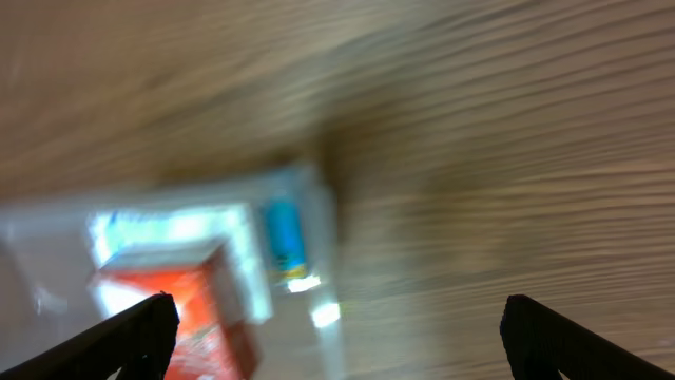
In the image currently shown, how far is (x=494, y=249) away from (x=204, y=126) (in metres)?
0.244

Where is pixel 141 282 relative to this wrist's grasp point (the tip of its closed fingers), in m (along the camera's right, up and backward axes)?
(-0.100, -0.014, -0.083)

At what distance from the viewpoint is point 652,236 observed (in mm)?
253

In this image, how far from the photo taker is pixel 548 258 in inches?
10.45

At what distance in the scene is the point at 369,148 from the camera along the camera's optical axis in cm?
25.2

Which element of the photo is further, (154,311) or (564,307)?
(564,307)

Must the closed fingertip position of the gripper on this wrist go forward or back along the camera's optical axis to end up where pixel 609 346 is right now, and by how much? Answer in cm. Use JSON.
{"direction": "back", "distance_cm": 3.1}

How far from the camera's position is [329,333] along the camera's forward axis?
0.307m

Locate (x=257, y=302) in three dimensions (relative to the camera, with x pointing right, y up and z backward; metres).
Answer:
(-0.049, -0.073, -0.219)

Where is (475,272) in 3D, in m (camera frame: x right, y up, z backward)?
(0.114, -0.068, -0.275)

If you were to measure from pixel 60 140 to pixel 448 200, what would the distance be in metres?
0.312

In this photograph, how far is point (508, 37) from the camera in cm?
22.1

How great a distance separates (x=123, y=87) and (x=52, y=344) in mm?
281

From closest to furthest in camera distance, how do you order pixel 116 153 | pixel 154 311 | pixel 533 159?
1. pixel 154 311
2. pixel 533 159
3. pixel 116 153

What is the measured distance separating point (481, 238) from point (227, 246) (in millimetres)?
189

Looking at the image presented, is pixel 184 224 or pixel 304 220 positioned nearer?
pixel 184 224

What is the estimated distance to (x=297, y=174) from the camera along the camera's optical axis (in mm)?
264

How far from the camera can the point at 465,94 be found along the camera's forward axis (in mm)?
235

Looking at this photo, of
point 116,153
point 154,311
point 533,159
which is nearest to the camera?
point 154,311

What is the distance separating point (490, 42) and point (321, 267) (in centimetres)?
20.8

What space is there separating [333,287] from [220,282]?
0.421 feet

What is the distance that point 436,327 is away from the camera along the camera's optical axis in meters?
0.295

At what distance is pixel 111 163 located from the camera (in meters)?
0.275

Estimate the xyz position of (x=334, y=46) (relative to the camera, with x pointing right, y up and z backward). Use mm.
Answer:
(0, 97, -233)

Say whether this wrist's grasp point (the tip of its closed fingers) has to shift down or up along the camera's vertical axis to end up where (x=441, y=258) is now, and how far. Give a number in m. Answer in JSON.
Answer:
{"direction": "down", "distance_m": 0.021}

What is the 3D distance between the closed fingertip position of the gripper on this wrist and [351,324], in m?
0.225

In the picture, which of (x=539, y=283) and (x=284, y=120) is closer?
(x=284, y=120)
